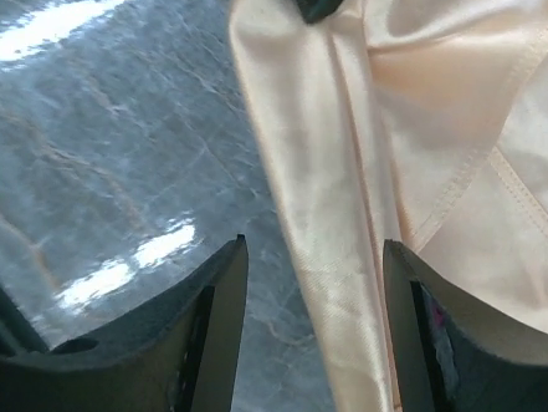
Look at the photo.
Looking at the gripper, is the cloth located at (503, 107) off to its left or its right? right
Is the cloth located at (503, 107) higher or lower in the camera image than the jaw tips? higher
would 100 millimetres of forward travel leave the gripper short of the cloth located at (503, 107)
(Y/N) N
